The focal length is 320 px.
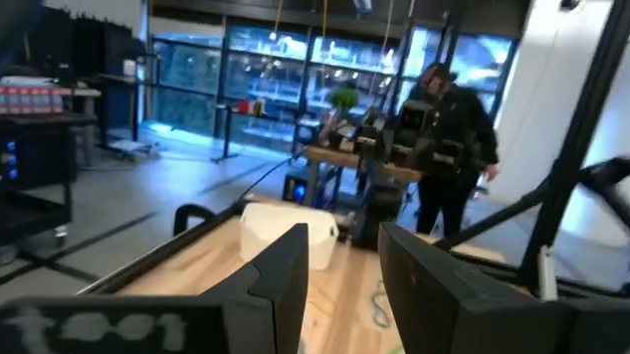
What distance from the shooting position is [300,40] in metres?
4.44

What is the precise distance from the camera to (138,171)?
12.056 feet

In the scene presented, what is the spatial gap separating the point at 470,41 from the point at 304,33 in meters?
2.15

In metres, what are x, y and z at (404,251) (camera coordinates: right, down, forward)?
(0.023, 0.019, 0.083)

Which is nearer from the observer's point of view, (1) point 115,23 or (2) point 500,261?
(2) point 500,261

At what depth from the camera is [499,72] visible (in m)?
3.95

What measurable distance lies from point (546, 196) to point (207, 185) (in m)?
3.42

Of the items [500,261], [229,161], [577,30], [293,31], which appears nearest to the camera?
[500,261]

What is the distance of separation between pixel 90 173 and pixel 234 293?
13.235 feet

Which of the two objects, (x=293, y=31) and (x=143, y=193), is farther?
(x=293, y=31)

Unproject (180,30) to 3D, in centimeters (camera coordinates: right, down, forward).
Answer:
(-195.8, -214.1, 470.9)

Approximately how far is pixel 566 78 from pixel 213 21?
178.96 inches

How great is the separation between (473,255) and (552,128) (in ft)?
12.35

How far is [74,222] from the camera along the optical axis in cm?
231.4

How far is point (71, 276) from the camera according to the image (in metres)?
1.74

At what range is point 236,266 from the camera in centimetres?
60.9

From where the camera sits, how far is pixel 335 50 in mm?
4362

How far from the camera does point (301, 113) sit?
4619 mm

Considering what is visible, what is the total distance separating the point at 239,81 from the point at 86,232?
3.12 metres

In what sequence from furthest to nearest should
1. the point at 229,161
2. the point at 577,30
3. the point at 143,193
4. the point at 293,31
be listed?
the point at 229,161 → the point at 293,31 → the point at 577,30 → the point at 143,193

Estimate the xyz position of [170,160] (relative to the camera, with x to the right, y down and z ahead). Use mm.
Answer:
(-1932, -220, 4324)

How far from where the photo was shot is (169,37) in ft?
15.63
